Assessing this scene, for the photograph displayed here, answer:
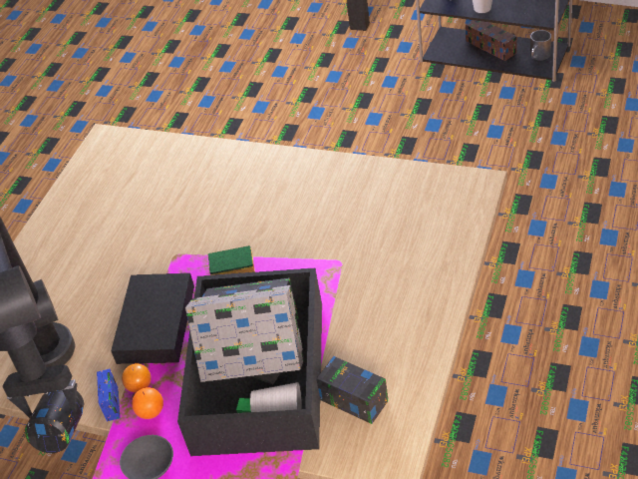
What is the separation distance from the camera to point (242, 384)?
2226 millimetres

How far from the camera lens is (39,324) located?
7.345ft

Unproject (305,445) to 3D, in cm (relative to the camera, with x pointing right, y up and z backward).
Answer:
(-2.7, -40.6, -208.4)

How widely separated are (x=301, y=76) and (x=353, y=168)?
1414 mm

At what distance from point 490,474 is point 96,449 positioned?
3.526ft

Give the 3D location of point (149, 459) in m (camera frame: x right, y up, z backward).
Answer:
(-0.341, -0.441, -2.122)

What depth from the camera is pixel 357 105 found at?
12.592ft

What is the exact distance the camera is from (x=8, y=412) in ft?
7.46

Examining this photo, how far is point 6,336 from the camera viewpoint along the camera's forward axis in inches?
68.20

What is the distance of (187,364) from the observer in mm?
2131

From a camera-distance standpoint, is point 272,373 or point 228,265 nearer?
point 272,373

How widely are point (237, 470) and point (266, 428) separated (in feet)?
0.37

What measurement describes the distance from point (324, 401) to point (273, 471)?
186 mm

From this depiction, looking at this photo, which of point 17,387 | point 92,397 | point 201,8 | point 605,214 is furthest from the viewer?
point 201,8

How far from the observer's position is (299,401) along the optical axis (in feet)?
7.10

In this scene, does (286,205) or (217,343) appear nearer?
(217,343)

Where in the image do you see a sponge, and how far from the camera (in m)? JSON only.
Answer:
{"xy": [231, 261], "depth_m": 2.433}

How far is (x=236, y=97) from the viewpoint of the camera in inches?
155.98
